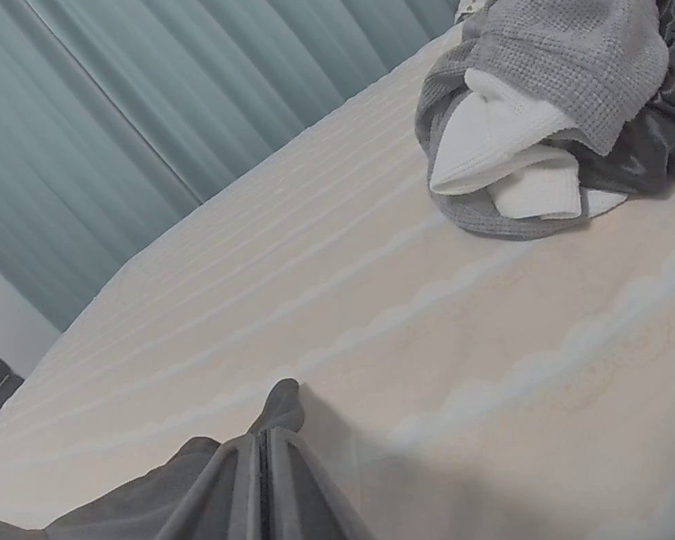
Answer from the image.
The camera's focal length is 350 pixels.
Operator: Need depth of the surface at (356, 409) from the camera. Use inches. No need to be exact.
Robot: About 7 in
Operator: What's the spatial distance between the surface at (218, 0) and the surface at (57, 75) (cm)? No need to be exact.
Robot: About 82 cm
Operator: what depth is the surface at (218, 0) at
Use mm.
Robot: About 1021 mm
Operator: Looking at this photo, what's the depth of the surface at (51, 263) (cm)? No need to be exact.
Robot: About 166 cm
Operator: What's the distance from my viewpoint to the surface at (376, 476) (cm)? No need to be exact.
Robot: About 15 cm
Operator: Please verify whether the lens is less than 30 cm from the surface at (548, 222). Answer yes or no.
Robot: Yes
